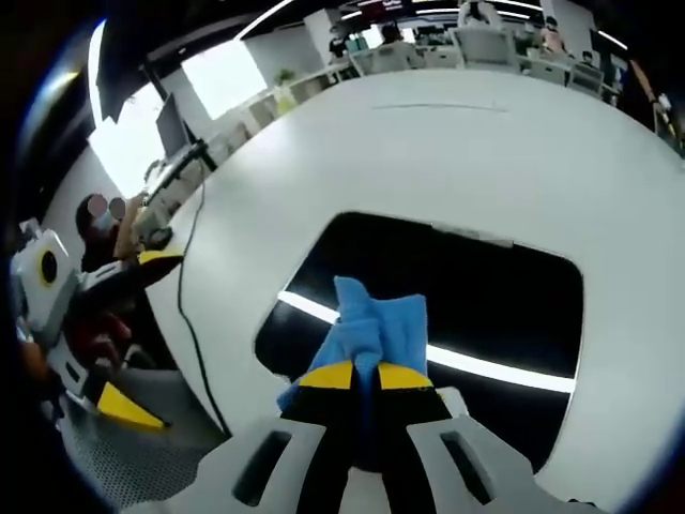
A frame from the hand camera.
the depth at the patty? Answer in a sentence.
I can't see the patty here.

Give the pixel coordinates of the blue cleaning cloth.
(371, 330)

Check: the surface at (273, 345) nearer than 40 cm to camera?
Yes.

